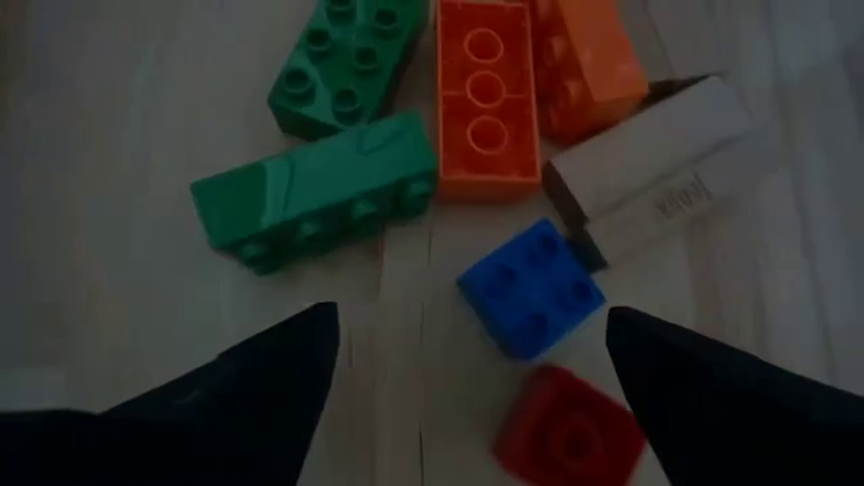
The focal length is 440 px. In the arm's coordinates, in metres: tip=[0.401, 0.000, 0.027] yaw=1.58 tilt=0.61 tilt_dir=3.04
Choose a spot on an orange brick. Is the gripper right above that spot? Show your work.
Orange brick: pixel (488, 108)
Where the gripper would land: (459, 328)
Gap right in the image ~ 0.007 m
Gap up in the image ~ 0.067 m
Image right, in the arm's axes = (cos(yaw), sin(yaw)) = (cos(1.58), sin(1.58)) = (-0.009, 1.000)
Image up, in the arm's axes = (-sin(yaw), cos(yaw)) = (-1.000, -0.009)
Move = gap right * image right + gap up * image up = 0.007 * (-0.009, 1.000) + 0.067 * (-1.000, -0.009) = (-0.067, 0.006) m
Goal = tip + move = (0.401, 0.000) + (-0.067, 0.006) = (0.334, 0.006) m
Distance to move = sqrt((-0.067)**2 + 0.006**2) = 0.067 m
Lined up (within 0.02 m)? 0.067 >= 0.02, so no
